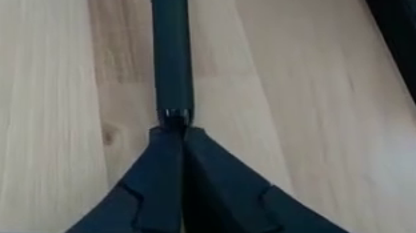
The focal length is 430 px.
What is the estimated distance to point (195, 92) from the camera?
126 millimetres

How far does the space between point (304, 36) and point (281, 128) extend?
34 mm

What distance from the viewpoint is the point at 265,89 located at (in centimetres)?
13.3

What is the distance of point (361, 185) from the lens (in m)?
0.129

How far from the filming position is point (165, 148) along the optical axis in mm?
93

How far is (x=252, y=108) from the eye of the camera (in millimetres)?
129

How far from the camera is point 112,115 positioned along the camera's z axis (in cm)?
11.7

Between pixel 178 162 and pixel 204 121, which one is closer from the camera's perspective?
pixel 178 162

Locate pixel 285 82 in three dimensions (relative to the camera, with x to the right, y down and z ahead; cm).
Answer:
(2.3, -1.1, 13.6)

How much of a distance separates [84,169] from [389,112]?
93 millimetres

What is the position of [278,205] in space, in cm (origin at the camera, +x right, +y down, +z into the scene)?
(1.0, 1.4, 7.1)

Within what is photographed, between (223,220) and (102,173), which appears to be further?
(102,173)

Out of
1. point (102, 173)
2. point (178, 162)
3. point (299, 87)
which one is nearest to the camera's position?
point (178, 162)

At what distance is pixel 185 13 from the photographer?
0.420ft

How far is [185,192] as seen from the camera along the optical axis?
0.284 ft

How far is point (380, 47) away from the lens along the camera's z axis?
0.151 meters

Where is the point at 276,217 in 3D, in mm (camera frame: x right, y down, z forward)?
(10, 15, 67)

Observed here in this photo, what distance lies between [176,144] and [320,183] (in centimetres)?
4.9

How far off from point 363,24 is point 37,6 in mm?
107

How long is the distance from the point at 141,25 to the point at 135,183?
0.068 metres

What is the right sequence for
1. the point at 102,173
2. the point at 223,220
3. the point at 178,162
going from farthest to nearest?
the point at 102,173, the point at 178,162, the point at 223,220

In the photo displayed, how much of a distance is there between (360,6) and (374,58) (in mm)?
21
